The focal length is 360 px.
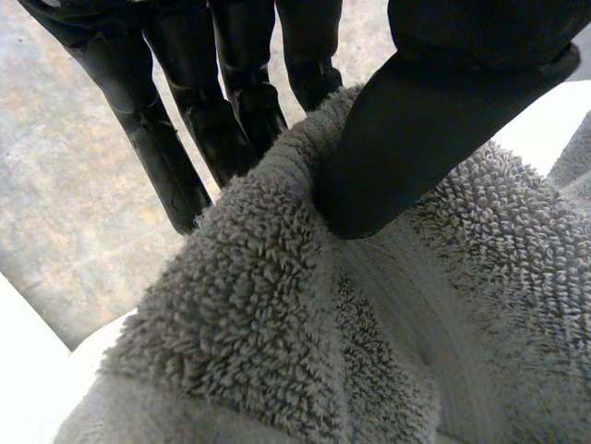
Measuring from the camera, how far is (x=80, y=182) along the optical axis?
63.0 cm

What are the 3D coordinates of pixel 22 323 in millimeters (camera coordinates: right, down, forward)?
(-448, 161, 588)

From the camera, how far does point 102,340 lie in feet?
2.132

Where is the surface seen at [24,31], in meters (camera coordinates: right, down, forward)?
(-0.415, -0.295, 0.550)

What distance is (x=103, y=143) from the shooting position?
2.064ft

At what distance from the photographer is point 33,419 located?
0.494 meters

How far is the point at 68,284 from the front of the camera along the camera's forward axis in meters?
0.662

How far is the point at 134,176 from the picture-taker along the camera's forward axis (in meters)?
0.659

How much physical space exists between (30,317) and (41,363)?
0.087 meters

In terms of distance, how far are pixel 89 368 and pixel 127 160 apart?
359mm

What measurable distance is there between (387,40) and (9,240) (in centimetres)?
82.5

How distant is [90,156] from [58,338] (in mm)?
342

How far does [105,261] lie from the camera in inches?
26.63

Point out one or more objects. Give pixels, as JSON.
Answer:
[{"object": "towel", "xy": [305, 323]}]

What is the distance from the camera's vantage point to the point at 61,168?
2.012ft
